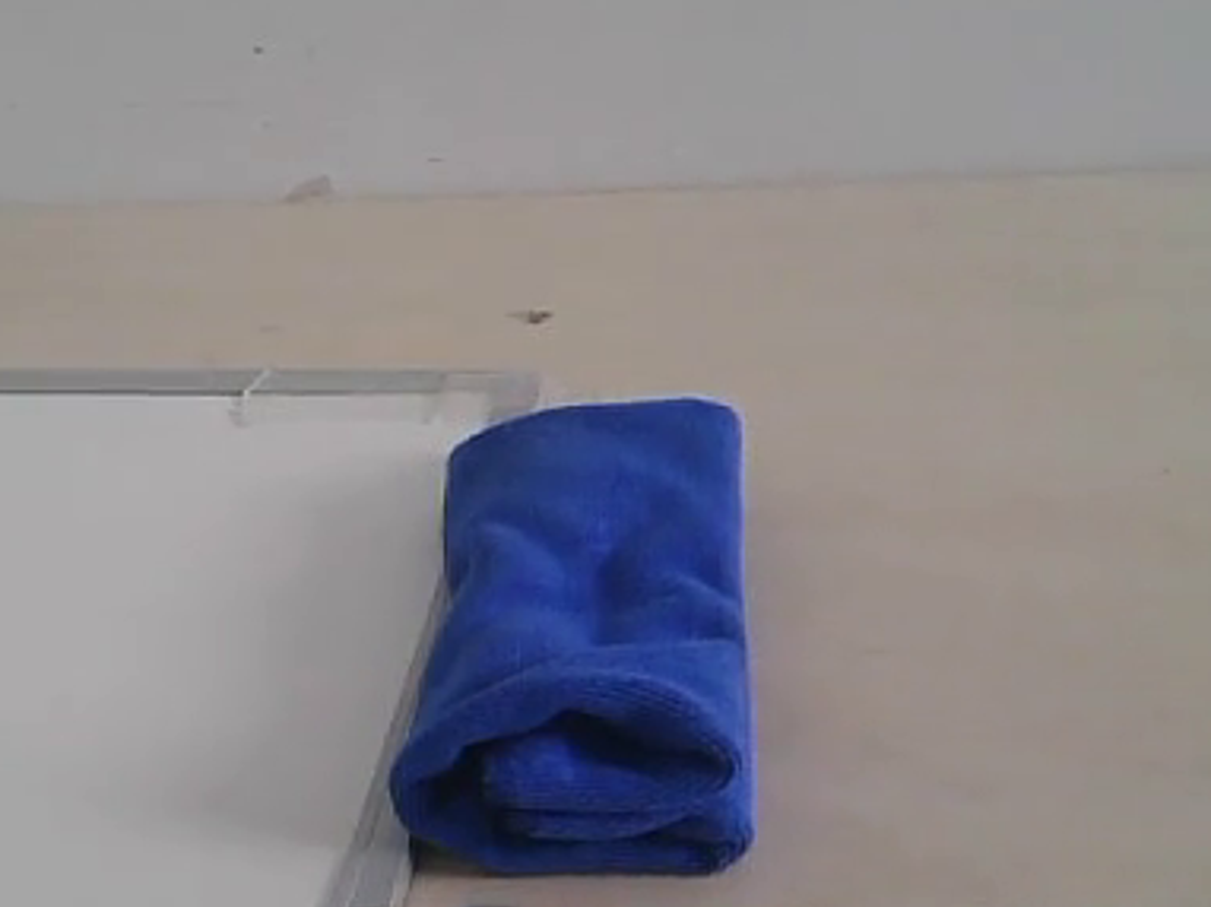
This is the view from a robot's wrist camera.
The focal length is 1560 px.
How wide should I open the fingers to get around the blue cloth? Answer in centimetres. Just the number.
7.5
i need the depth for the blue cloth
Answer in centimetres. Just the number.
34.9
